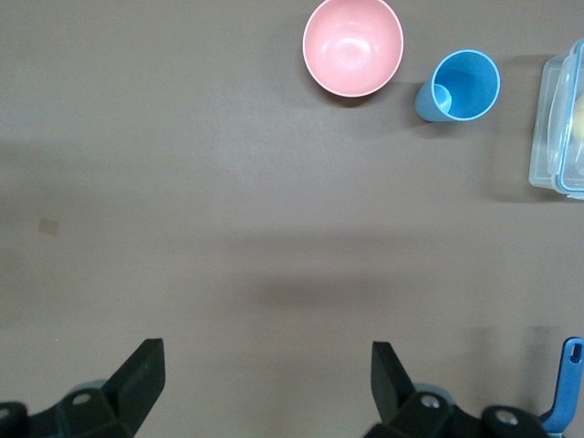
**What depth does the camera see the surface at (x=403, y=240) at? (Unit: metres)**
0.559 metres

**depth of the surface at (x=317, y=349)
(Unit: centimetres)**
58.6 centimetres

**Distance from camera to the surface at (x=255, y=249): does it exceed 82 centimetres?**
nope

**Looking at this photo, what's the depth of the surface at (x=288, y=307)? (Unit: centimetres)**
57.6 centimetres

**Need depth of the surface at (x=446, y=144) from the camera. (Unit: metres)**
0.538 metres

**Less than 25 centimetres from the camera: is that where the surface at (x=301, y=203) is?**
nope

